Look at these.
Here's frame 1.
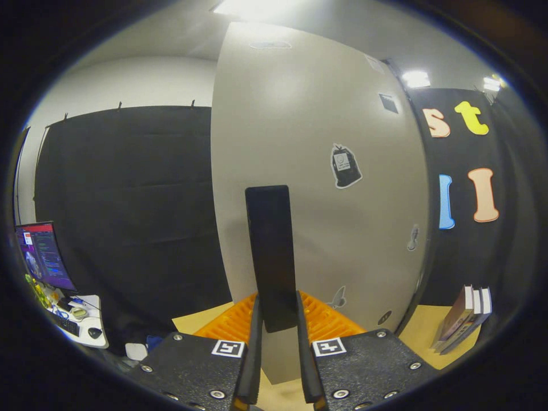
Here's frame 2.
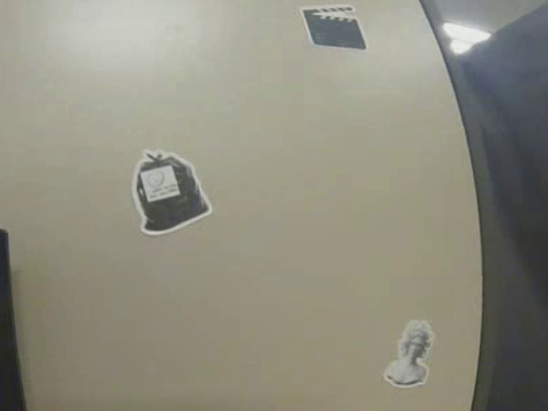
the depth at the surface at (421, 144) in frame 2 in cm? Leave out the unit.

29.1

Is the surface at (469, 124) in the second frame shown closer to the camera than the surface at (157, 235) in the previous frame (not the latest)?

yes

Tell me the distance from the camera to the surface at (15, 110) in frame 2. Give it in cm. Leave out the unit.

22.5

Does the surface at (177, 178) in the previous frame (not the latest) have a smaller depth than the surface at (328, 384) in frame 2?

no

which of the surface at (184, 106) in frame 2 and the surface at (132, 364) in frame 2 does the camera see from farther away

surface at (184, 106) in frame 2

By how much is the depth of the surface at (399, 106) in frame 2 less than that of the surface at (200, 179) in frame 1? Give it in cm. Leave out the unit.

86.1

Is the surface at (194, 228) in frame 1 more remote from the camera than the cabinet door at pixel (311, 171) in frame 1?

yes

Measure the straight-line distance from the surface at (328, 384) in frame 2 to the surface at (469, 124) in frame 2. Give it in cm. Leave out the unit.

23.6

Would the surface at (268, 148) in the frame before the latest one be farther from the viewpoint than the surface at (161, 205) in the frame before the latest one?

no

